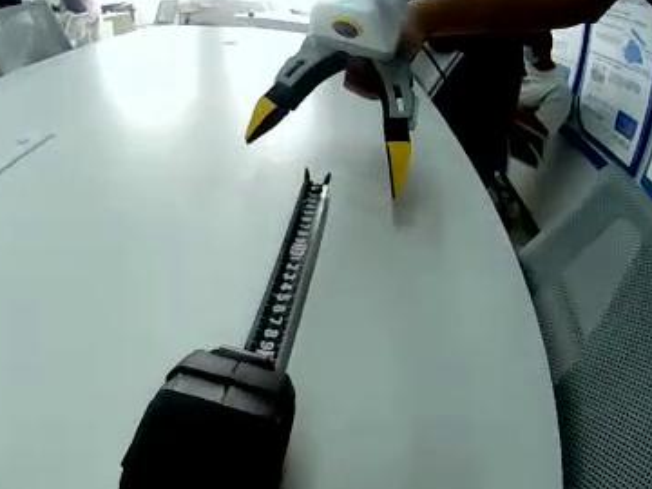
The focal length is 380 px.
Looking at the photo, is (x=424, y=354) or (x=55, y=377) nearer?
(x=55, y=377)

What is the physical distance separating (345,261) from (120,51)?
1.03 m

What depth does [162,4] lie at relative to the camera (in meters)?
3.71

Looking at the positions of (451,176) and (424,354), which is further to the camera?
(451,176)

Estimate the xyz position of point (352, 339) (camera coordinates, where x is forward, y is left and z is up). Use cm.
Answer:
(23.6, -1.7, -5.8)

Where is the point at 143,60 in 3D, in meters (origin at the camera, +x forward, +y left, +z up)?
(0.803, 0.402, 0.479)

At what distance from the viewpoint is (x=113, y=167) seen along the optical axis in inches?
13.78

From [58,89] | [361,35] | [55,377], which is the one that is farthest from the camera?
[58,89]

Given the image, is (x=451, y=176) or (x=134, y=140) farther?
(x=451, y=176)

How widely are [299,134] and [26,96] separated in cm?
56.7

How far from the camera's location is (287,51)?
1.05m

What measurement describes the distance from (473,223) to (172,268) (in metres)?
0.31

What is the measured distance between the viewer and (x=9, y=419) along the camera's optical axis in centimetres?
13.4

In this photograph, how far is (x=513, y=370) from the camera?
0.820 ft

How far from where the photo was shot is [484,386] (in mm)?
232

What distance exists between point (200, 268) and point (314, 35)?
0.785 ft

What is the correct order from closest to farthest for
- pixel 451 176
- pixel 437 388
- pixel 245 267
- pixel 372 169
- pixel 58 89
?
pixel 437 388 → pixel 245 267 → pixel 372 169 → pixel 451 176 → pixel 58 89

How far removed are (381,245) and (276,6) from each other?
4907 millimetres

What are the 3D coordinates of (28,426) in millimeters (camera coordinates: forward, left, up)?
(136, 149, -90)

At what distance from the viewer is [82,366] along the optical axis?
0.569 ft

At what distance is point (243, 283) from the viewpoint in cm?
25.3

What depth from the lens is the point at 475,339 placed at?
26.4 centimetres

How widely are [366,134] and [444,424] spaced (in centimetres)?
42.3
